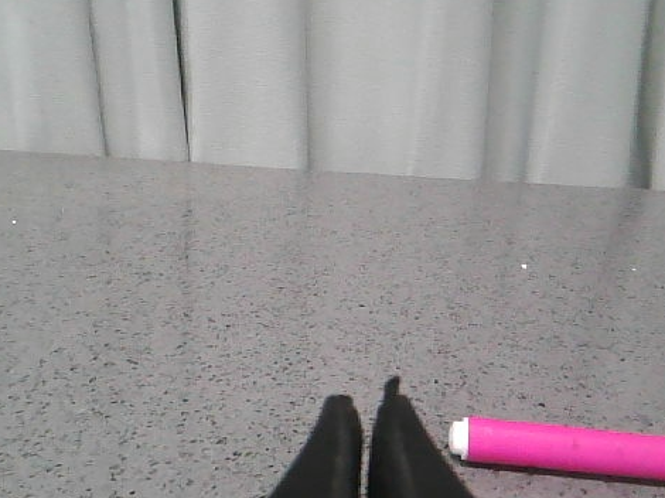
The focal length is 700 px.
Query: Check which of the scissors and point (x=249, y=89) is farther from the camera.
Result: Scissors not found.
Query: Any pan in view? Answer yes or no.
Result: No.
